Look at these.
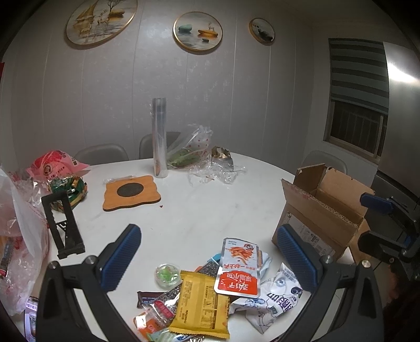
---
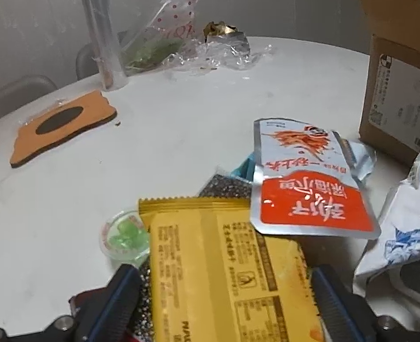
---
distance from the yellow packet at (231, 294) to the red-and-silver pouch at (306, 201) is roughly 59 millimeters
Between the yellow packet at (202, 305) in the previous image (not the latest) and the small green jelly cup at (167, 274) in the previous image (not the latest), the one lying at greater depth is the small green jelly cup.
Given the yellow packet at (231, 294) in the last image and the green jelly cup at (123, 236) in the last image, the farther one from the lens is the green jelly cup.
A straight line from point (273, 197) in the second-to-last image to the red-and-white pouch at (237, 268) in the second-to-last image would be 355 millimeters long.
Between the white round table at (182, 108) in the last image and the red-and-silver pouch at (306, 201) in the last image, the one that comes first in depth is the red-and-silver pouch.
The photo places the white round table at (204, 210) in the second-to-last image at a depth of 443 millimeters.
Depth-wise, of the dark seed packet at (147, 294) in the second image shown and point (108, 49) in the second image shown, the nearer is the dark seed packet at (147, 294) in the second image shown.
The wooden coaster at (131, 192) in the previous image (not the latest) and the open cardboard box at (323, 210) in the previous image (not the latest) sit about 511 millimeters from each other.
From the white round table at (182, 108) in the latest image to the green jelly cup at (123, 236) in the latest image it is 243 millimeters.
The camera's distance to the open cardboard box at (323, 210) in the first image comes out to 183 millimeters.
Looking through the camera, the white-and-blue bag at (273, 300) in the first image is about 164 millimeters away.
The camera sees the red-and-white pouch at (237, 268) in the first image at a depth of 220 millimeters.
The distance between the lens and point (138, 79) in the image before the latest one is 904 millimeters.
